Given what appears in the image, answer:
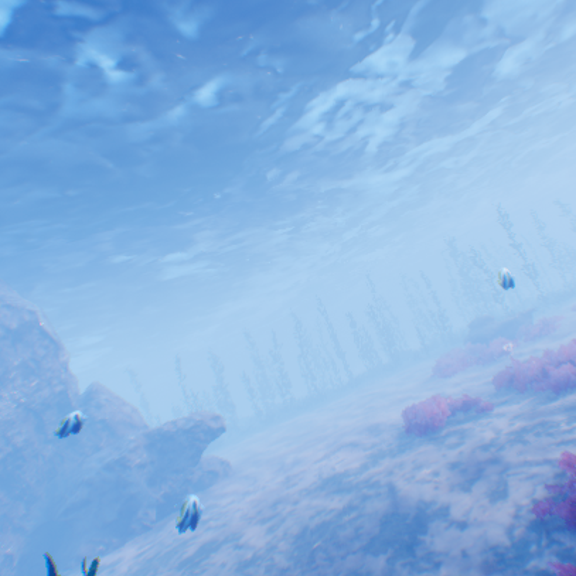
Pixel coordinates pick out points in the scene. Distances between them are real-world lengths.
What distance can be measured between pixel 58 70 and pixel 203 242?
18.0 m

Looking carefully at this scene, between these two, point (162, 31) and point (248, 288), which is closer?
point (162, 31)

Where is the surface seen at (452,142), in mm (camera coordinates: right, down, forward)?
(11157, -9921, 28675)

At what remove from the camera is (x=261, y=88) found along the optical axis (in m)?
16.2

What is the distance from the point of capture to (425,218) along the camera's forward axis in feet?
162

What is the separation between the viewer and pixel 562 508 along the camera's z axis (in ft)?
20.1

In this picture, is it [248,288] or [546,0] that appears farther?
[248,288]

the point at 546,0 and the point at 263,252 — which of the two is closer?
the point at 546,0

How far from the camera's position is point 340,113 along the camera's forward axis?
19.9 m

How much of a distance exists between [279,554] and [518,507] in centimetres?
469

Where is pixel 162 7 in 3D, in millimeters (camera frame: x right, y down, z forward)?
(-3227, -7319, 11526)

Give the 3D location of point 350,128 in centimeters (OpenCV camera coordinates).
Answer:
(316, -803, 2163)

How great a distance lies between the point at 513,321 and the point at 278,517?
18.3 metres

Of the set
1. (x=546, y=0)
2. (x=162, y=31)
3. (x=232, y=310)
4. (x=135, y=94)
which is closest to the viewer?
(x=162, y=31)

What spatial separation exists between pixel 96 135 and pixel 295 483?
42.4ft

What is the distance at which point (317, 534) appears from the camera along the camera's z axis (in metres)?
9.40

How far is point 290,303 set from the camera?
7364 cm

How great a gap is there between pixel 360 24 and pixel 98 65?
8.36m

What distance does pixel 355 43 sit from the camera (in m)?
15.3

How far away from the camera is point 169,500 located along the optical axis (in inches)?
703

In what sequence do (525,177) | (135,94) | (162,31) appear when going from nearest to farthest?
(162,31) < (135,94) < (525,177)

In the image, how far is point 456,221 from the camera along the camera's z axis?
194 feet

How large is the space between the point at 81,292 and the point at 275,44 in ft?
74.4
